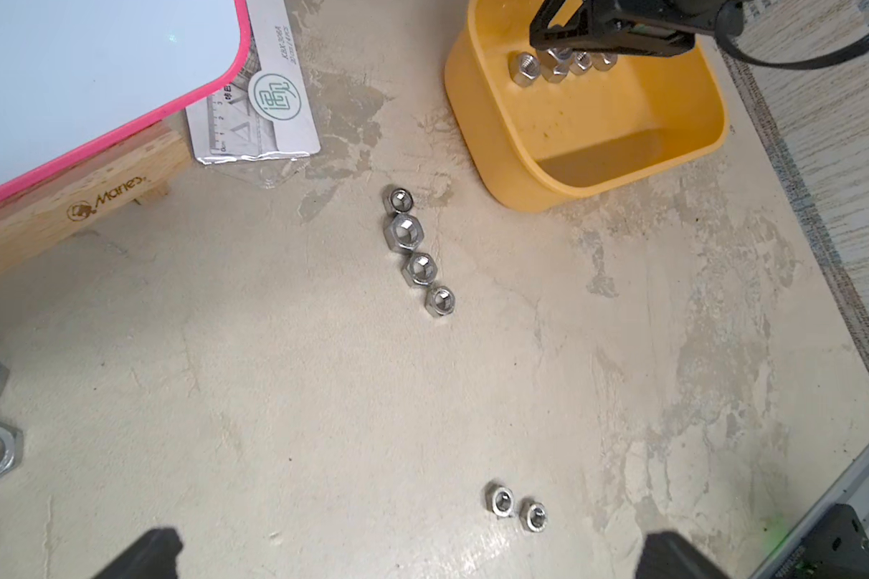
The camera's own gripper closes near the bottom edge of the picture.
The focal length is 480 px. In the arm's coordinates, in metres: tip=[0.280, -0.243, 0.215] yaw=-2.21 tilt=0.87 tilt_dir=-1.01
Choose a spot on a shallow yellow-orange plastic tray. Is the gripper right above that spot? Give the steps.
Shallow yellow-orange plastic tray: at (565, 140)
Going straight down, the gripper lands at: (280, 493)
Offset right in the image ≈ 0.213 m
Offset up in the image ≈ 0.258 m
Image right, in the arm's axes = (cos(yaw), sin(yaw)) = (cos(-2.21), sin(-2.21)) = (-0.597, -0.803)
Image up, in the arm's axes = (-sin(yaw), cos(yaw)) = (0.803, -0.597)
Move = offset right * image right + offset up * image up = 0.213 * (-0.597, -0.803) + 0.258 * (0.803, -0.597) = (0.080, -0.325) m
New position = tip + move = (0.280, -0.243) + (0.080, -0.325) = (0.360, -0.568) m
Length of the move = sqrt(0.080^2 + (-0.325)^2) = 0.335 m
Lined up (within 0.02 m)? 0.335 >= 0.02, so no
